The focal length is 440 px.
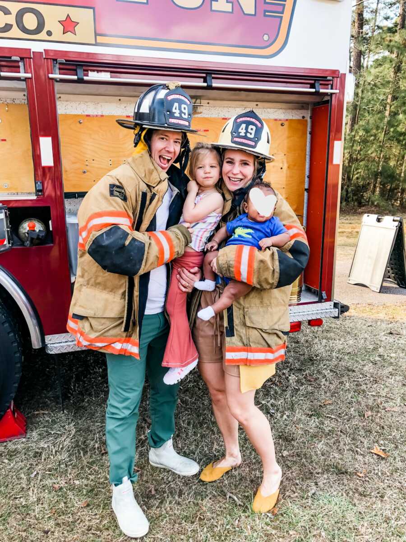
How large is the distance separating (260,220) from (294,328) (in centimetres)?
161

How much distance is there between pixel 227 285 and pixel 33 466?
1739 mm

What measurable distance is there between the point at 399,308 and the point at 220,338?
414cm

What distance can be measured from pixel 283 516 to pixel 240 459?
1.32 ft

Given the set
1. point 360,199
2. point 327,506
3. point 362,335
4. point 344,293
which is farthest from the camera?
point 360,199

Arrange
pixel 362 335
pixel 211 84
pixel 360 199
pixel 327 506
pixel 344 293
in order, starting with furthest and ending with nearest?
pixel 360 199
pixel 344 293
pixel 362 335
pixel 211 84
pixel 327 506

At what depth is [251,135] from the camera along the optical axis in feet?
6.89

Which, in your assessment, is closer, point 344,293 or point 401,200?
point 344,293

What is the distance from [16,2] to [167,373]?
7.29ft

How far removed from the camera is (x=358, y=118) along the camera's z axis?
14656 millimetres

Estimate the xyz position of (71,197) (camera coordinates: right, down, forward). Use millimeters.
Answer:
(-973, -546, 3262)

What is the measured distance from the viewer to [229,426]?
2553mm

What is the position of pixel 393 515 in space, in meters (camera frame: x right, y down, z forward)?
(1.02, 1.31, 2.37)

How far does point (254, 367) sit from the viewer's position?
2.18 meters

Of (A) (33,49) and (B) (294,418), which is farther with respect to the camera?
(B) (294,418)

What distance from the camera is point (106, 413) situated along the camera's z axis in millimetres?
2176

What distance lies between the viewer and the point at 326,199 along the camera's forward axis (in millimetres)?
3381

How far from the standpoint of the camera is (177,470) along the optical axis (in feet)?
8.74

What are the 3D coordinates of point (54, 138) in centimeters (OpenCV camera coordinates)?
(-90, -81, 268)

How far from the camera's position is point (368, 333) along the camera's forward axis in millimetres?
4816

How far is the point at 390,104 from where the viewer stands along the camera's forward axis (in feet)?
47.3

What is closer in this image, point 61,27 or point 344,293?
point 61,27

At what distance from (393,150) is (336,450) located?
14.0 metres
